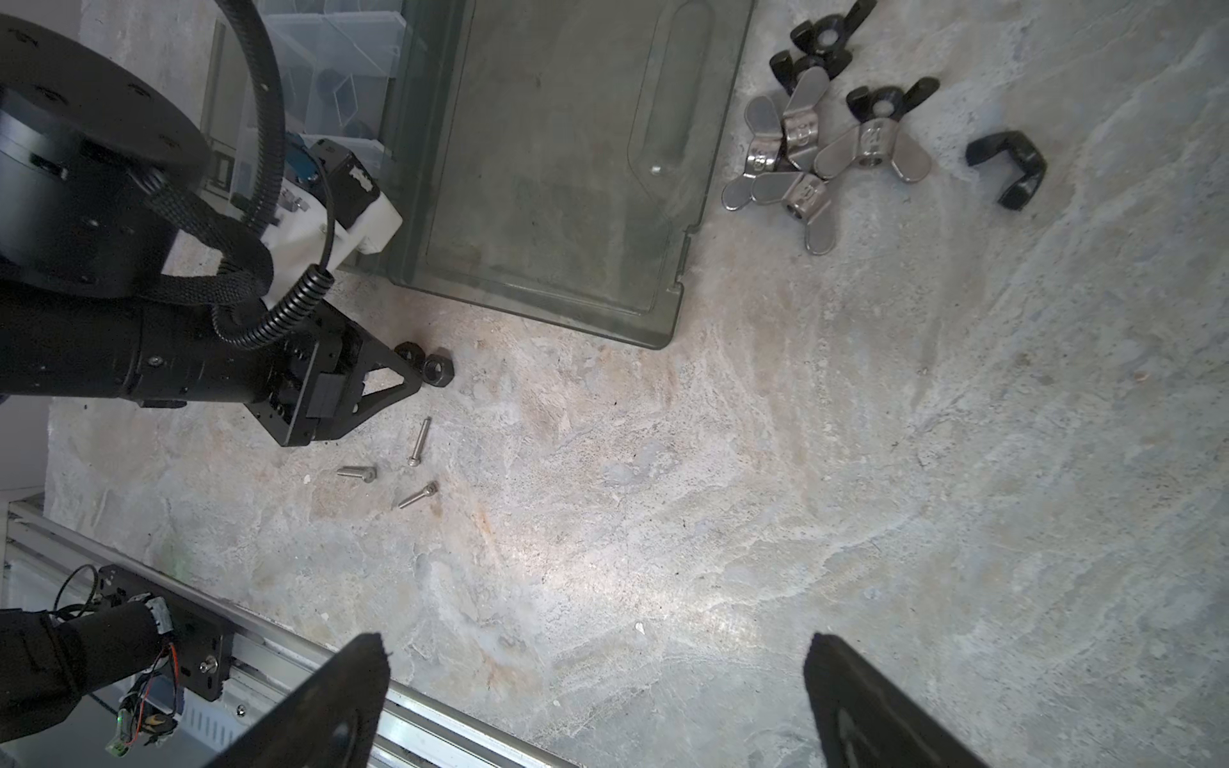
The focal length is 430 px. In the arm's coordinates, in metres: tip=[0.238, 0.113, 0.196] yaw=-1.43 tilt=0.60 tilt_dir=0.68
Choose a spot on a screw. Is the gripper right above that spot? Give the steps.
Screw: at (416, 457)
Going straight down, the gripper lands at: (690, 505)
Offset right in the image ≈ -0.208 m
Offset up in the image ≈ 0.026 m
Image right, in the arm's axes = (cos(yaw), sin(yaw)) = (cos(-1.43), sin(-1.43)) = (0.140, -0.990)
Image up, in the arm's axes = (-sin(yaw), cos(yaw)) = (0.990, 0.140)
Move = offset right * image right + offset up * image up = -0.208 * (0.140, -0.990) + 0.026 * (0.990, 0.140) = (-0.003, 0.210) m
Goal = tip + move = (0.238, 0.113) + (-0.003, 0.210) = (0.235, 0.323) m
Length of the move = sqrt((-0.003)^2 + 0.210^2) = 0.210 m
Lined up (within 0.02 m)? 0.210 >= 0.02, so no
